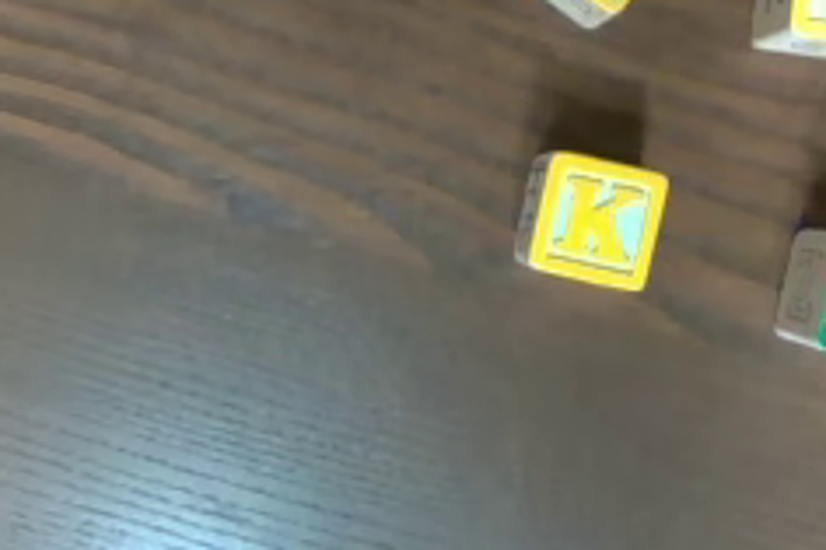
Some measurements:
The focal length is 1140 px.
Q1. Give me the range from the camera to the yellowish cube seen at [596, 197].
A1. 285mm.

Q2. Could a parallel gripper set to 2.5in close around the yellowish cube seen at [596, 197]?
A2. Yes.

